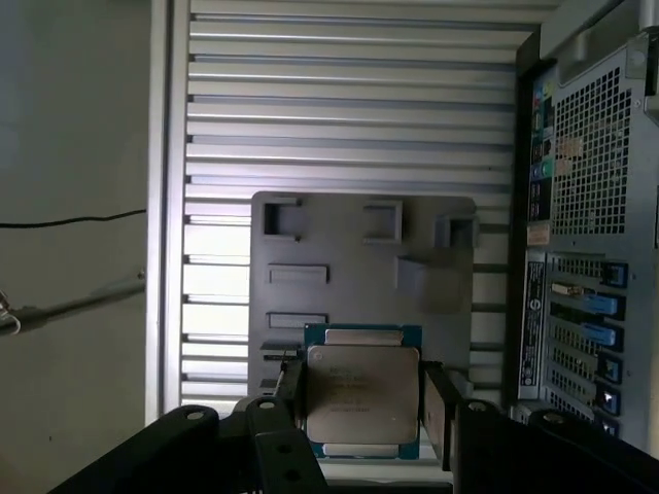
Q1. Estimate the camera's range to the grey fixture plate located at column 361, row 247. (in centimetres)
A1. 39.6 centimetres

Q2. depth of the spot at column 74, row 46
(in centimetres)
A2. 124.3 centimetres

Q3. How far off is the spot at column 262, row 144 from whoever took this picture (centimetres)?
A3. 40.2 centimetres

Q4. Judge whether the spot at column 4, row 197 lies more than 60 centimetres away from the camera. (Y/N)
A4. Y

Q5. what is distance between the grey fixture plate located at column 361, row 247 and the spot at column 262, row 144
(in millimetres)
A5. 141 millimetres

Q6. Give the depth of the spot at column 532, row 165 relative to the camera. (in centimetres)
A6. 37.3 centimetres

